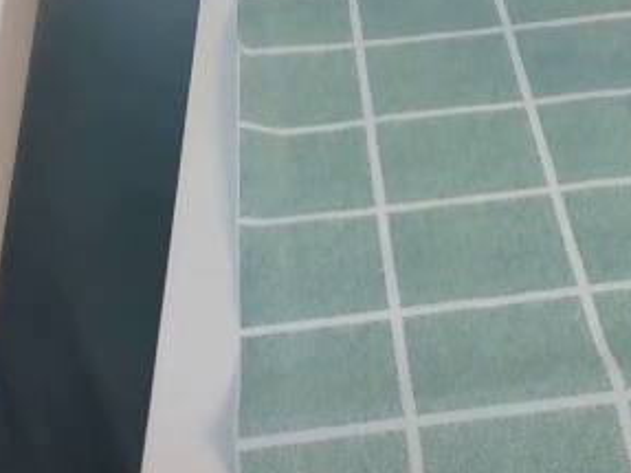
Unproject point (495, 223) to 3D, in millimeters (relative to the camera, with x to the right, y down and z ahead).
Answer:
(52, -4, 382)

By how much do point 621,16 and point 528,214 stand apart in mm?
101

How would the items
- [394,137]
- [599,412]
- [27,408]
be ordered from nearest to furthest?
[599,412], [394,137], [27,408]

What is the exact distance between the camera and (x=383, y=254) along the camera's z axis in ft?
1.245

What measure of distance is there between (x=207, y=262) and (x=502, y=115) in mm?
105

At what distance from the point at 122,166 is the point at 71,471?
0.254m

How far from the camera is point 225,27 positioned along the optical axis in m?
0.471

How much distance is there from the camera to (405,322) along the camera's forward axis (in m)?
0.360

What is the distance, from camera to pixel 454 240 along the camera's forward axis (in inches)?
14.93

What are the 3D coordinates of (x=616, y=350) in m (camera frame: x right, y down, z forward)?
(0.078, 0.030, 0.343)

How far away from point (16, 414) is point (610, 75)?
0.541 metres

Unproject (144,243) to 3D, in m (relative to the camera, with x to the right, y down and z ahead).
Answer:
(-0.097, 0.004, 0.768)

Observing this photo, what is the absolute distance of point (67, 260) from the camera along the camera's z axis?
77.6 centimetres

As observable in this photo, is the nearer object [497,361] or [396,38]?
[497,361]

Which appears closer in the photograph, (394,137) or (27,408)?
(394,137)

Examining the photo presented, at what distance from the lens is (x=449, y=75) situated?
436 mm

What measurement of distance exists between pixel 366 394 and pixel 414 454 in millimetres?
23

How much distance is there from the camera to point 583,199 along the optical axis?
385mm

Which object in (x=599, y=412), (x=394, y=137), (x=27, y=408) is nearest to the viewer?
(x=599, y=412)

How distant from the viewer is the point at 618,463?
31.8 centimetres

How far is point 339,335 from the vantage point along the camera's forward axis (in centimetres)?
36.0

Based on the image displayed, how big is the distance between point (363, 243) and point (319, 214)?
0.019 metres
